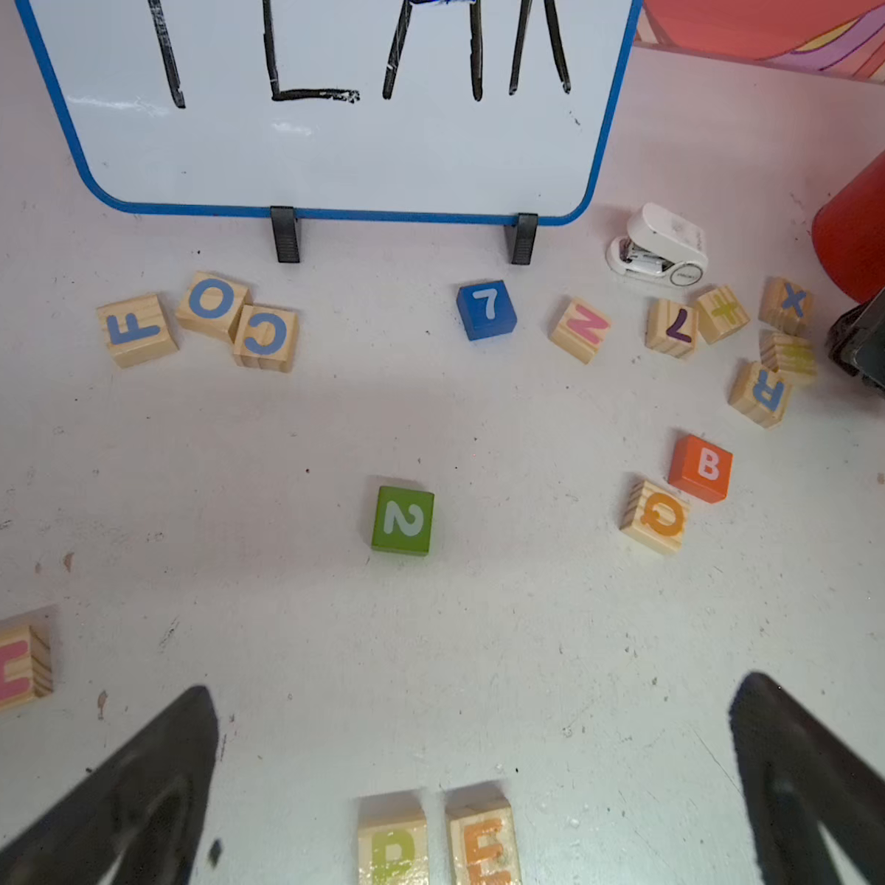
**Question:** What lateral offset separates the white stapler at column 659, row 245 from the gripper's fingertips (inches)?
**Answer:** Right 5.4in

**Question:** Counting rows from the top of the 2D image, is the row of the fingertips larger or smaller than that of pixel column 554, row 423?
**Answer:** Larger

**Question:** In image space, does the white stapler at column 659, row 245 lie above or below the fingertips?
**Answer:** Above

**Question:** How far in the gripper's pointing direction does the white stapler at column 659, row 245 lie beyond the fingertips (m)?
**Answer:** 0.283m

